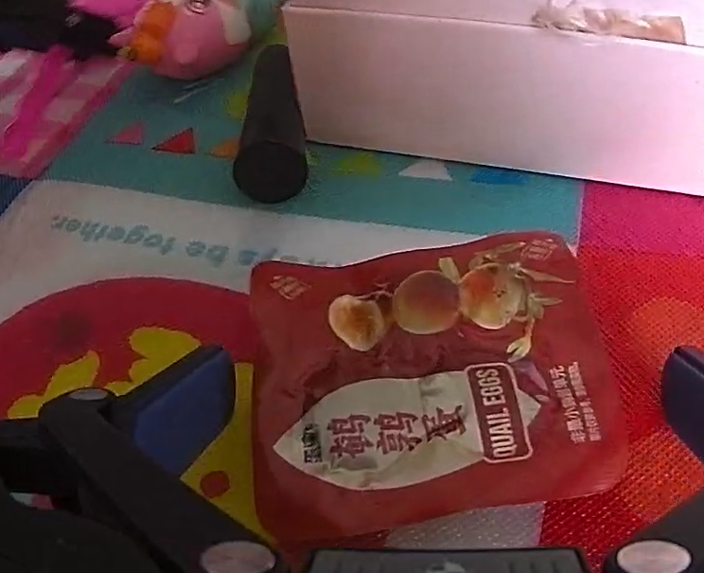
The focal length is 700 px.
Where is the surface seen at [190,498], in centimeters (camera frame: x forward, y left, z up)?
(7.2, 1.7, -2.3)

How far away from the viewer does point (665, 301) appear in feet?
0.56

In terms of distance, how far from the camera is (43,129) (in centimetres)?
26.8

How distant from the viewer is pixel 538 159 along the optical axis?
20.8cm

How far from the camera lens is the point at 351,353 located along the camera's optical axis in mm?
131

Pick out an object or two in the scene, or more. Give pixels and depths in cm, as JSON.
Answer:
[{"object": "pink-and-orange plush toy", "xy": [196, 21], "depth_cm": 25.0}, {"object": "red foil snack pouch", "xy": [437, 390], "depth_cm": 12.5}, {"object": "open pink box", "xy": [617, 87], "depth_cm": 18.1}, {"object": "black cylinder", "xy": [272, 125], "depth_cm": 21.5}]

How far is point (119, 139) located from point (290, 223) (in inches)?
3.49

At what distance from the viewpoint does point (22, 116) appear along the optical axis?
0.28 m

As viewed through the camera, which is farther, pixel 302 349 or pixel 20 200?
pixel 20 200

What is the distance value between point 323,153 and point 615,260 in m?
0.10

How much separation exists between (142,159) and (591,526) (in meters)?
0.19

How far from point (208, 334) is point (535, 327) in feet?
0.30

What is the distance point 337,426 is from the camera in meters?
0.12

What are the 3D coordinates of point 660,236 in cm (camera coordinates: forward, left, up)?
(18.8, -8.7, 1.3)

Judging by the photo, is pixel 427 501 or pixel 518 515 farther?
pixel 518 515

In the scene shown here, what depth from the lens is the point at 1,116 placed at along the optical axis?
280 millimetres

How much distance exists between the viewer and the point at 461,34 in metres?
0.19

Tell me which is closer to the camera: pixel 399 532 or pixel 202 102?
pixel 399 532
